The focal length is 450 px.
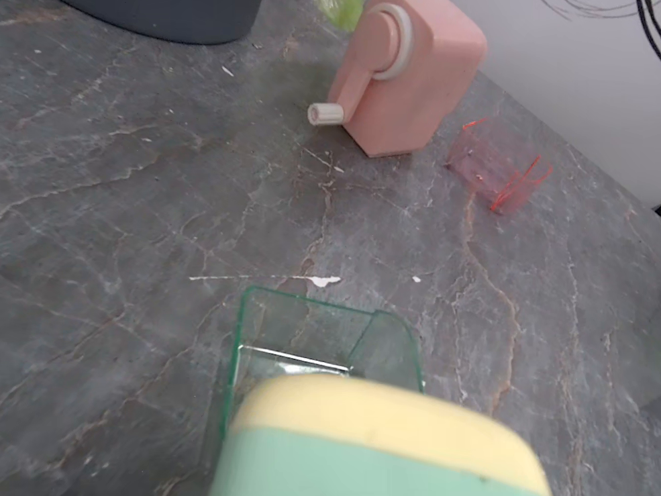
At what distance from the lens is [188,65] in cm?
26.5

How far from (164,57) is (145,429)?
202mm

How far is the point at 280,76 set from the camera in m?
0.306

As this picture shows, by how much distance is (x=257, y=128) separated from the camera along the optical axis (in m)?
0.254

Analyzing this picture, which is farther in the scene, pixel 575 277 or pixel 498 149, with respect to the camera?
pixel 498 149

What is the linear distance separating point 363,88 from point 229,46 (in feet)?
0.324

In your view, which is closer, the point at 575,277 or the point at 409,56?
the point at 409,56

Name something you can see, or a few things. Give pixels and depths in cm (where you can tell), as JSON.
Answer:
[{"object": "clear pink tray", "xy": [499, 172]}, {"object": "pink sharpener", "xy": [402, 71], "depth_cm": 25.3}]

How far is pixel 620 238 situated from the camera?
1.257 feet

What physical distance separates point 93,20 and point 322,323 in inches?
7.98

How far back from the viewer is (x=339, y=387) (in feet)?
0.238

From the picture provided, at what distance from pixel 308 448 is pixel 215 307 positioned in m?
0.111

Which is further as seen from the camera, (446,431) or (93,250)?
(93,250)

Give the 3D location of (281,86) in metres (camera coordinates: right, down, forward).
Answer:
(-0.032, -0.096, 0.298)

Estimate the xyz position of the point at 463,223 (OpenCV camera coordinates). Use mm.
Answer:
(85, -14, 287)

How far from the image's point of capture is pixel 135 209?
0.598 ft

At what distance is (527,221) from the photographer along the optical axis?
33.0 cm

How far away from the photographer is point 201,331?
0.522ft
